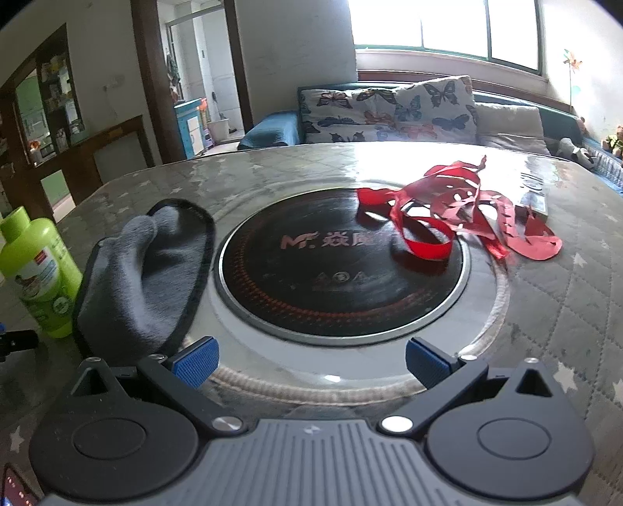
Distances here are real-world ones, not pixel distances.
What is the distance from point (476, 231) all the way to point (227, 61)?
4590 millimetres

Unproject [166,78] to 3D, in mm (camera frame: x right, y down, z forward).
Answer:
(-1282, -1694, 1919)

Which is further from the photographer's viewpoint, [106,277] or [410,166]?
[410,166]

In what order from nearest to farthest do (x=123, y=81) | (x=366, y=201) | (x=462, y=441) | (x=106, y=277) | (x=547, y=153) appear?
(x=462, y=441) → (x=106, y=277) → (x=366, y=201) → (x=547, y=153) → (x=123, y=81)

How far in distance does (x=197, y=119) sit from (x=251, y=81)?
162.5cm

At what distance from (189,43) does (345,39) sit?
300.9cm

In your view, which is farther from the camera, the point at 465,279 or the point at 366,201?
the point at 366,201

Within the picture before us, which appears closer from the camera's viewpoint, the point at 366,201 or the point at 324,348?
the point at 324,348

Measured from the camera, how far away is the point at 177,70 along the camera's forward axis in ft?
9.62

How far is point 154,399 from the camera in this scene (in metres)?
0.07

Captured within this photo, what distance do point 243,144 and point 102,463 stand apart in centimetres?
136.2

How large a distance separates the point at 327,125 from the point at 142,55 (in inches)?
66.68

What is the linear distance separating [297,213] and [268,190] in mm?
83

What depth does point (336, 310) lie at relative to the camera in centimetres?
21.4

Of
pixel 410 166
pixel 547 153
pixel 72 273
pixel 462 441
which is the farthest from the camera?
pixel 547 153

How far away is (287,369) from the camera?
6.94 inches

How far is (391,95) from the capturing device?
1.53 meters

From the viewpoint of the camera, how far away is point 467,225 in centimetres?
27.4

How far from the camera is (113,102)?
5.889 ft

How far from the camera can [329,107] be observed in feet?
5.27

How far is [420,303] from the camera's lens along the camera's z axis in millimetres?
210

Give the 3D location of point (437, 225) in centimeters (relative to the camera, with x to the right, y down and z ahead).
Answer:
(12.6, -4.6, 27.3)

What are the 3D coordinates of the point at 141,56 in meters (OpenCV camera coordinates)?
(-1.380, -1.733, 1.565)
